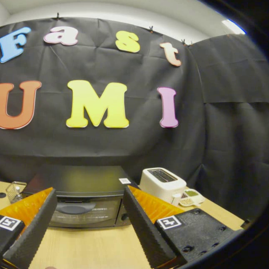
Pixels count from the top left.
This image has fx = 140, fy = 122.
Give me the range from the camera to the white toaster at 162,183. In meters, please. Roughly 0.469 m.
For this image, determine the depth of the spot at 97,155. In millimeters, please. About 686 mm.
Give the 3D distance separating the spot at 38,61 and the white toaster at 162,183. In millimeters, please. Around 953 mm.
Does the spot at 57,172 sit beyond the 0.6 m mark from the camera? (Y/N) N
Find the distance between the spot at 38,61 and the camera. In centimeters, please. Somewhere near 55.6 cm.
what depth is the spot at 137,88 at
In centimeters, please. The camera is 83.3 cm from the spot at 137,88.
